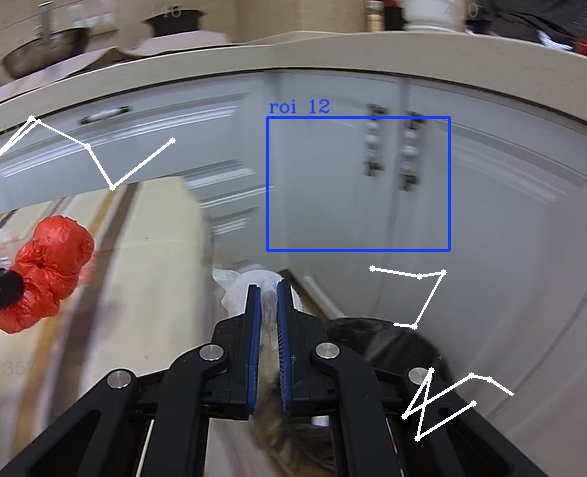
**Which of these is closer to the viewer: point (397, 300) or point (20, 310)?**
Point (20, 310)

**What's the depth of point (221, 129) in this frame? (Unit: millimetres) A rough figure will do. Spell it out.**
Six hundred seventy millimetres

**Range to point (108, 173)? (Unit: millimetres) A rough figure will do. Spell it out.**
Five hundred seventy-five millimetres

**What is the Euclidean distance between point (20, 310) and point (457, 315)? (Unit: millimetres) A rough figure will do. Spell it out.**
Five hundred twenty-one millimetres

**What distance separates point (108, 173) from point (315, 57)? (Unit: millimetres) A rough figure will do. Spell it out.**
Five hundred eleven millimetres

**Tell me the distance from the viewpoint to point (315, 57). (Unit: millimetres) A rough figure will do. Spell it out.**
Four hundred eighty-five millimetres

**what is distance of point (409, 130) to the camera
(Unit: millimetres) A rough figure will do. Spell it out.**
Three hundred sixty-nine millimetres

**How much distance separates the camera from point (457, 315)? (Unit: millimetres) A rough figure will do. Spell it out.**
Four hundred fourteen millimetres

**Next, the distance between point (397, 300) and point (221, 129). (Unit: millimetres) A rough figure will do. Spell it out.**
Five hundred forty-six millimetres

